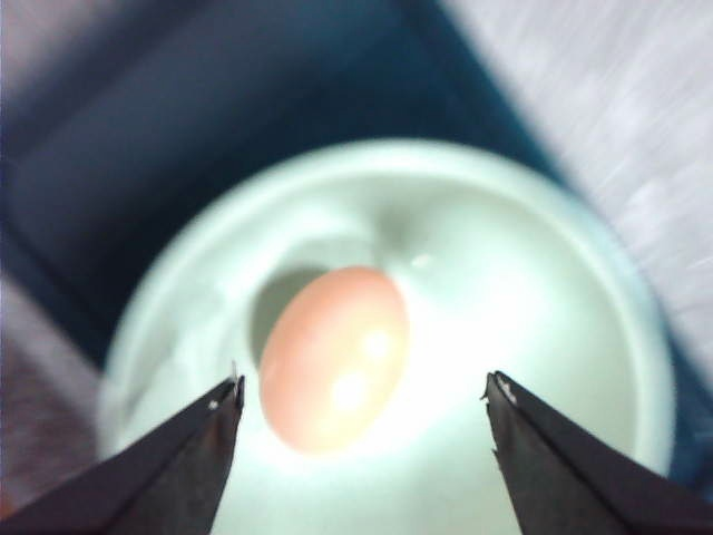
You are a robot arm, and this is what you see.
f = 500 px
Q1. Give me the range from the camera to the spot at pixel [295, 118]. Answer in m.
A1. 0.172 m

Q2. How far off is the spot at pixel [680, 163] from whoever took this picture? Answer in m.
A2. 0.189 m

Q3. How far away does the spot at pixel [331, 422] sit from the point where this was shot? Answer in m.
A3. 0.153 m

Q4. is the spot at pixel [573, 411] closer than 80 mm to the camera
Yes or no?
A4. No

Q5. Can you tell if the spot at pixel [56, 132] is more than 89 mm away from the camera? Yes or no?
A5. Yes

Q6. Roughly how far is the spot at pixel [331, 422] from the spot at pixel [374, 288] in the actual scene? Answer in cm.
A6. 4.3 cm

